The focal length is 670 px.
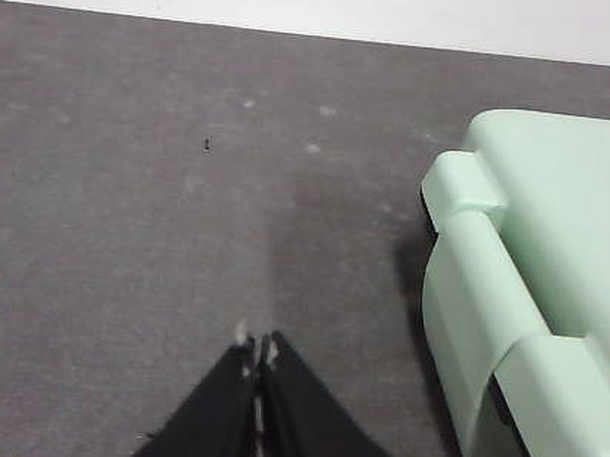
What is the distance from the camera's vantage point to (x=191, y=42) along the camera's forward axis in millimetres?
630

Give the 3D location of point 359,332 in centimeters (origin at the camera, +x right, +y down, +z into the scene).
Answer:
(2.5, 4.8, 32.0)

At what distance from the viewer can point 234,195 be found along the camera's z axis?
407 millimetres

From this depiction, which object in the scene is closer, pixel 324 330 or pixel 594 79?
pixel 324 330

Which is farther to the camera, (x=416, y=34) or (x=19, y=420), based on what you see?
(x=416, y=34)

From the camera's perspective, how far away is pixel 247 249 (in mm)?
363

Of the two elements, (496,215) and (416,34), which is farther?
(416,34)

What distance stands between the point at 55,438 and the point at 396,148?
12.68 inches

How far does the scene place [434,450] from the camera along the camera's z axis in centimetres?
27.0

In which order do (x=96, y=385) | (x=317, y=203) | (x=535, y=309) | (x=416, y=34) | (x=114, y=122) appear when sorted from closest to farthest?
(x=535, y=309), (x=96, y=385), (x=317, y=203), (x=114, y=122), (x=416, y=34)

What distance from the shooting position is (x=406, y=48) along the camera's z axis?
0.704m

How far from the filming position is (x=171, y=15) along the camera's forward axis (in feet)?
2.217

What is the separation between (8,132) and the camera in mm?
431

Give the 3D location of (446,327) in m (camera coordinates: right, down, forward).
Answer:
(0.056, 0.039, 0.273)

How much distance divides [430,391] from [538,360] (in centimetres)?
9.3

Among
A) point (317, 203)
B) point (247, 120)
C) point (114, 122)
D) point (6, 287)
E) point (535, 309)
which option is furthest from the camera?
point (247, 120)

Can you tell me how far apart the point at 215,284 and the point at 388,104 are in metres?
0.288

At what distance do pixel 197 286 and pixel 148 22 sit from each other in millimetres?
421

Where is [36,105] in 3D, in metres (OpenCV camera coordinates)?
(-0.193, -0.088, 0.469)

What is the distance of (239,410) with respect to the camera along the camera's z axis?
0.094 meters

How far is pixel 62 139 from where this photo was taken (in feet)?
1.418

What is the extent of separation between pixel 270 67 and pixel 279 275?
308mm

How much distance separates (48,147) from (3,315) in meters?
0.161
